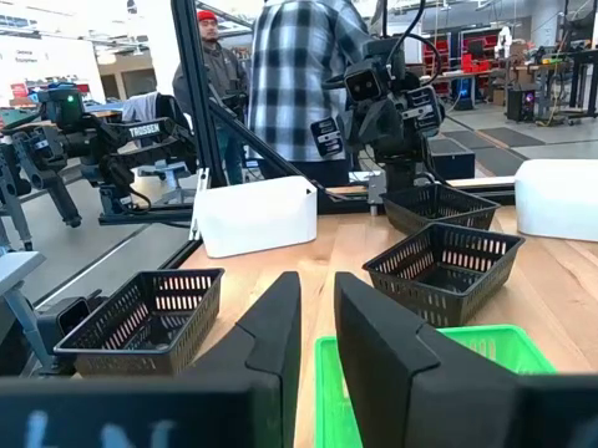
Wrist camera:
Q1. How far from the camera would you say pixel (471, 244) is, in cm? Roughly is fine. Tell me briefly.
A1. Pixel (471, 244) appears at a camera distance of 50 centimeters.

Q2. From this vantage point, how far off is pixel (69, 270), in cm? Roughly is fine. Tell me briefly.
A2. The camera is separated from pixel (69, 270) by 285 centimeters.

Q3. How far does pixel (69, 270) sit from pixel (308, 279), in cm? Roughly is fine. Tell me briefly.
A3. The distance from pixel (308, 279) to pixel (69, 270) is 288 centimeters.

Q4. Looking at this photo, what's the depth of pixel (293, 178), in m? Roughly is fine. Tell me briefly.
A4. Measured from the camera, pixel (293, 178) is 0.69 meters away.

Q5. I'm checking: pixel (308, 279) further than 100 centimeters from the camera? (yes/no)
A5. No

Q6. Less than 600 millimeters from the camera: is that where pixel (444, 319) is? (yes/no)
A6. Yes

